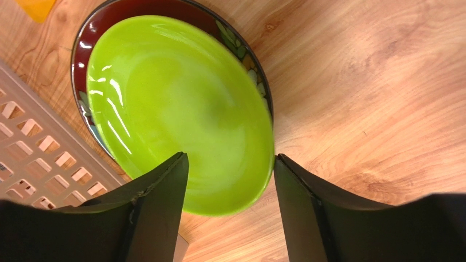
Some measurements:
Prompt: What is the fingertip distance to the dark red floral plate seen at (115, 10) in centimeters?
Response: Looks like 11.3 cm.

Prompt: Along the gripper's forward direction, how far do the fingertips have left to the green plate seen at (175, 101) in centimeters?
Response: 4.3 cm forward.

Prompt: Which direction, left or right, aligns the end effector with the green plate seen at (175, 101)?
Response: Looks like left.

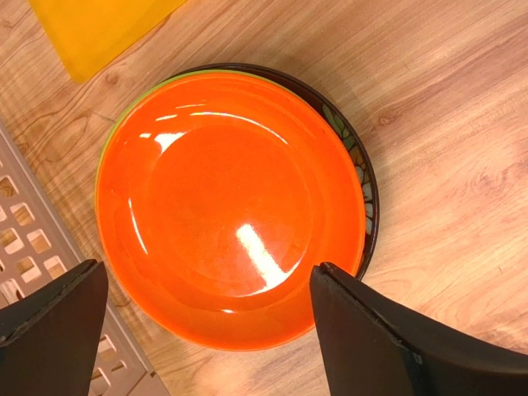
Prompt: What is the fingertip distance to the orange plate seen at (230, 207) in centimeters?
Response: Looks like 10.7 cm.

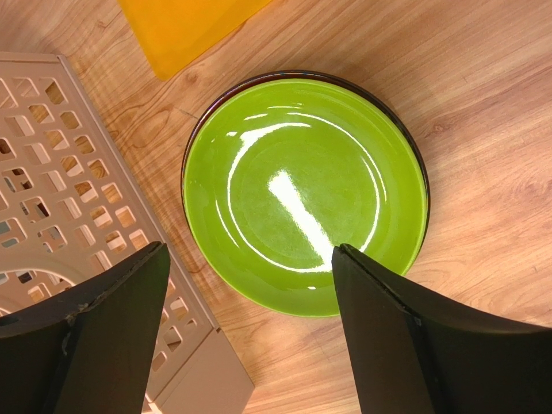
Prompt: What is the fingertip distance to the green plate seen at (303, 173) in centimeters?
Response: Looks like 9.8 cm.

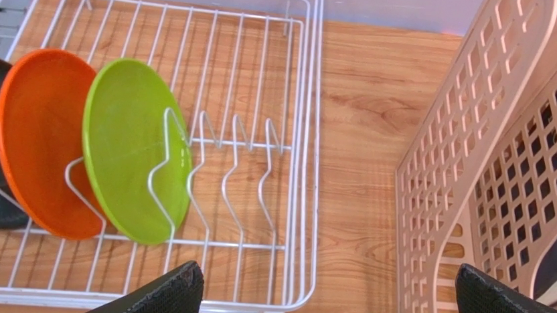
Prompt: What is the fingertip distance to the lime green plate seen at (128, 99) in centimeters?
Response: Looks like 27.2 cm.

